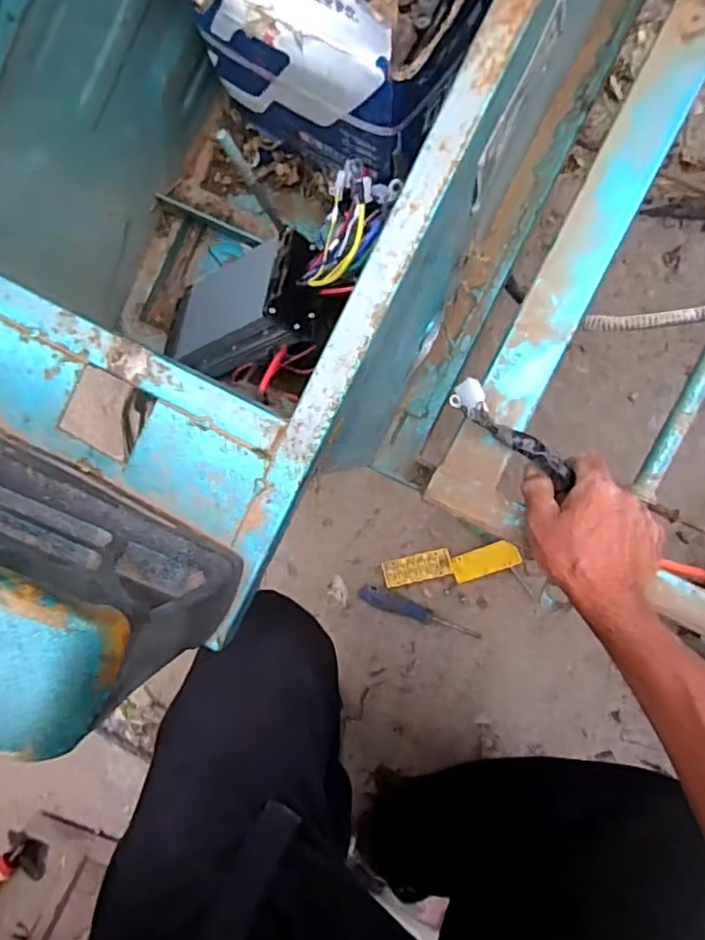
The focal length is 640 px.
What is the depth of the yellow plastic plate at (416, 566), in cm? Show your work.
Edge pixels: (382, 576), (451, 559)
Real span across the line of sight ≈ 9.8 cm
Apparent span = √((451 − 382)² + (576 − 559)²) = 71 px
Depth = focal length × real span ÷ apparent span = 640 × 9.8 ÷ 71 = 88.3 cm
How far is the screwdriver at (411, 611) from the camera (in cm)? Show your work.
Edge pixels: (357, 594), (480, 634)
Real span across the line of sight ≈ 17.8 cm
Apparent span = √((480 − 357)² + (634 − 594)²) = 129 px
Depth = focal length × real span ÷ apparent span = 640 × 17.8 ÷ 129 = 88.3 cm
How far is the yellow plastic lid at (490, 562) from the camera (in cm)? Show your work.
Edge pixels: (451, 573), (520, 551)
Real span across the line of sight ≈ 9.8 cm
Apparent span = √((520 − 451)² + (573 − 551)²) = 72 px
Depth = focal length × real span ÷ apparent span = 640 × 9.8 ÷ 72 = 87.1 cm
